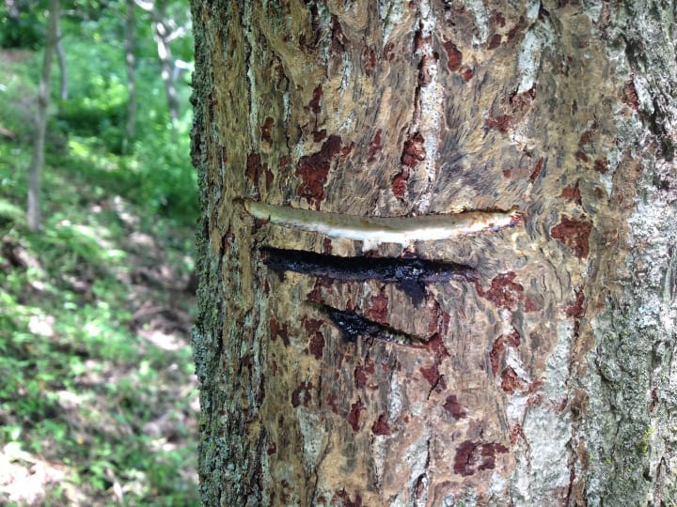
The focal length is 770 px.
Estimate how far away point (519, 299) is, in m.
0.383
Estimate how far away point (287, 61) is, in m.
0.383
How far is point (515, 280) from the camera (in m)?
0.382
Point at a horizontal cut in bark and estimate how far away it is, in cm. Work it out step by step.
Pixel: (385, 224)
Endpoints: (236, 202), (518, 224)
Size in pixels = √((518 − 236)² + (224 − 202)²) = 283 px
True size ≈ 14.0 cm
Depth = focal length × true size / size in pixels = 770 × 14.0 / 283 = 38.1 cm
